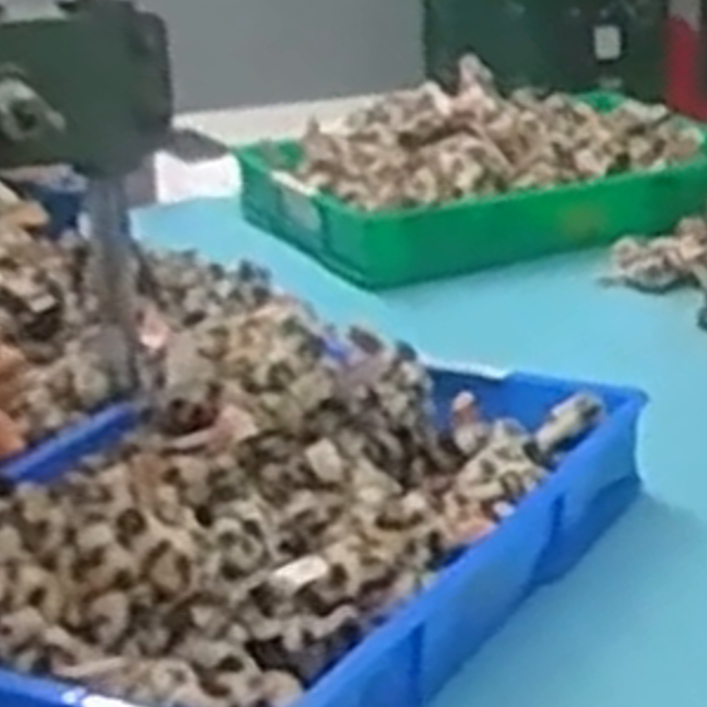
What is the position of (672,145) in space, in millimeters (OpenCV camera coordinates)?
(399, -261, 2184)

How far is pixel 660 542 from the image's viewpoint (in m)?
1.334

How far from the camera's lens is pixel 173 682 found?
1.023 meters

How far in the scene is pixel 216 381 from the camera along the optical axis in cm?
134.8

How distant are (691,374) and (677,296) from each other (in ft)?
0.644

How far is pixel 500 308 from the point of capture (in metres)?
1.891

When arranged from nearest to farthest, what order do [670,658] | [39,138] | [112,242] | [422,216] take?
[670,658] < [39,138] < [112,242] < [422,216]

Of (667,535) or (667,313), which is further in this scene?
(667,313)

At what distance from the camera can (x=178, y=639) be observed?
3.580ft

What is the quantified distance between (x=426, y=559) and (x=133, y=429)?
301 millimetres

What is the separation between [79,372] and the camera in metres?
1.505

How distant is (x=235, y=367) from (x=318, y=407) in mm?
70

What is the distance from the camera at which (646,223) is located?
2.015 meters

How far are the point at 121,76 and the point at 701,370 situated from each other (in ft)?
2.007

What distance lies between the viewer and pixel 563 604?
123.5 cm

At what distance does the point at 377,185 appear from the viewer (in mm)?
2055

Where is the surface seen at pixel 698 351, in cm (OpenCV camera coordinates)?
(33.9, -0.2, 172.2)

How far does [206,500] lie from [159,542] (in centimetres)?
12.1

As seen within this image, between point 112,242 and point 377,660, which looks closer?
point 377,660

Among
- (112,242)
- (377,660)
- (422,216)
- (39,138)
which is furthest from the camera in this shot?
(422,216)

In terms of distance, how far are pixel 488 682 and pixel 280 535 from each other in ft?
0.593

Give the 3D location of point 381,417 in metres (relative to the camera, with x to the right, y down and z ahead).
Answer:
(0.022, 0.050, 1.389)
